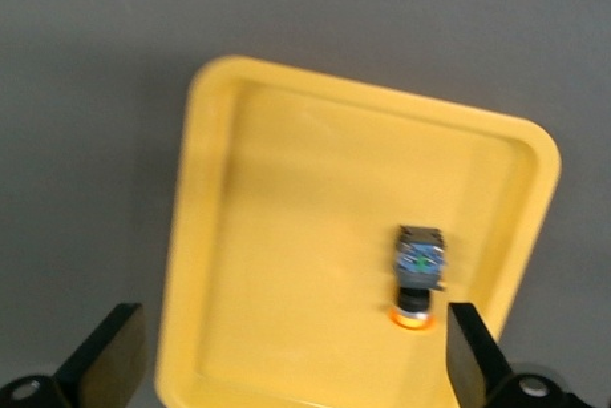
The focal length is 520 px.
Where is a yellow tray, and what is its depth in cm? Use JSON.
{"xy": [306, 165], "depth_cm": 40.2}
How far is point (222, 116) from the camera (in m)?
0.383
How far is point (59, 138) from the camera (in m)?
0.418
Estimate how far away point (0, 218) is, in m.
0.447
